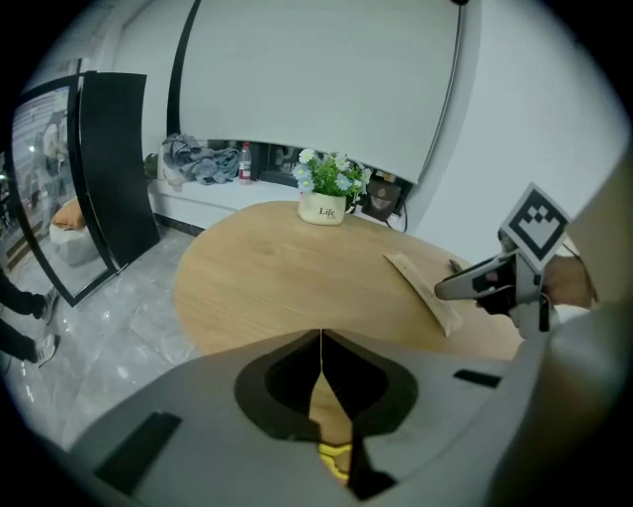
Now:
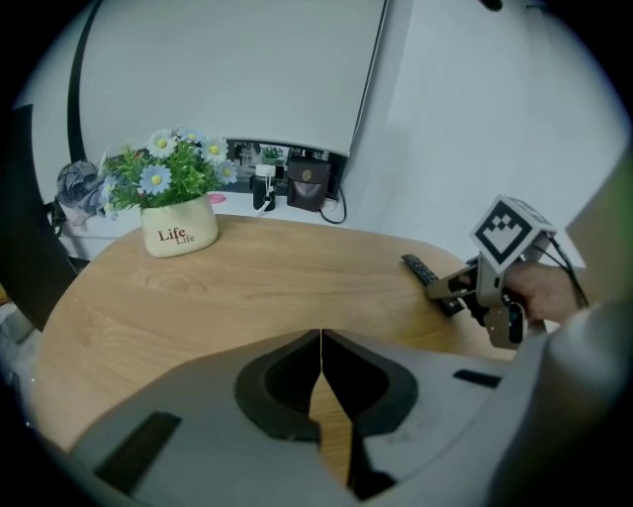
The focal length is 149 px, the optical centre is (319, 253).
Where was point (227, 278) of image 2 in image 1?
[358, 242]
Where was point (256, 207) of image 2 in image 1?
[346, 209]
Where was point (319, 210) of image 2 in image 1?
[386, 221]
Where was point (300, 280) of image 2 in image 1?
[393, 253]
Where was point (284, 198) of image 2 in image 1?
[360, 207]
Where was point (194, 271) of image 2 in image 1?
[338, 235]
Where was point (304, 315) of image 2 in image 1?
[399, 266]
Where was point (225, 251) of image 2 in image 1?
[349, 229]
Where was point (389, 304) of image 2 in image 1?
[437, 276]
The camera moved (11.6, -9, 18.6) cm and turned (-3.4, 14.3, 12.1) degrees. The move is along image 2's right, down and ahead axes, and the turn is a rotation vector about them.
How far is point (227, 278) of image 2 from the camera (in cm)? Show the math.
Same point in image 1: (358, 242)
Lens distortion: too large to triangulate
Depth by eye ≈ 17.4 cm
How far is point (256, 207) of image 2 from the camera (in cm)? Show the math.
Same point in image 1: (346, 209)
Lens distortion: small
Without the rotation = (346, 209) rotated by (3.4, -14.3, -12.1) degrees = (298, 199)
Disparity in x = 298 − 256 = 42 px
Pixels from centre = 298 − 319 = -21 px
Depth = (focal length × move right − pixels from centre × move ahead) / disparity = (149 × 11.6 − (-21) × 18.6) / 42 = (1728.4 − (-390.6)) / 42 = 2119 / 42 = 50.5 cm
